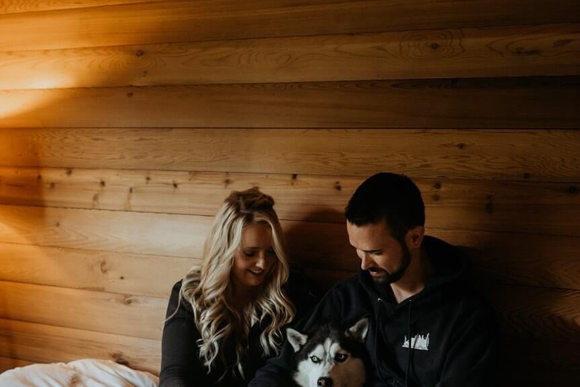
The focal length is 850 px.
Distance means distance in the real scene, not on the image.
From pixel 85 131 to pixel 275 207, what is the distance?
83 centimetres

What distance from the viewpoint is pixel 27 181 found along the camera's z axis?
3192 mm

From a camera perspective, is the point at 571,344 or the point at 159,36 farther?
the point at 159,36

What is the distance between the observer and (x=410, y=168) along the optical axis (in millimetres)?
2480

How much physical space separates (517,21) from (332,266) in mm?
888

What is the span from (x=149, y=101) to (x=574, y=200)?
1.44 meters

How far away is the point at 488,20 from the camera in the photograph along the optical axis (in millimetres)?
2381

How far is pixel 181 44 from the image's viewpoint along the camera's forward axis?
9.42ft

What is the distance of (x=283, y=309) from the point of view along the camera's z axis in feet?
7.94

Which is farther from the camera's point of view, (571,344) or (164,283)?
(164,283)

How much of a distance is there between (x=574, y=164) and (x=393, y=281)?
1.88 ft

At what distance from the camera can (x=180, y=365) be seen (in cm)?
232

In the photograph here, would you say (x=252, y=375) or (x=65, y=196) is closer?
(x=252, y=375)

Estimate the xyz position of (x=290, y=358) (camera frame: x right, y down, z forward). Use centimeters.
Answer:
(0, 45, 231)

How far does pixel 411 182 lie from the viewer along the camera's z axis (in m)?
2.24

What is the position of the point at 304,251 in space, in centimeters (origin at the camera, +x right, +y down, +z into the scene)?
(4, 18, 265)

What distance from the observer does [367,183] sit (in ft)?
7.21

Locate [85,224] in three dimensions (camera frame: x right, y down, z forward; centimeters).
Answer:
(-74, 11, 306)

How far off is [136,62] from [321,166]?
0.81 meters

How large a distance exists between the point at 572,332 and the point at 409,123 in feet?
2.39

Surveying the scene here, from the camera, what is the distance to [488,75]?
2377 mm
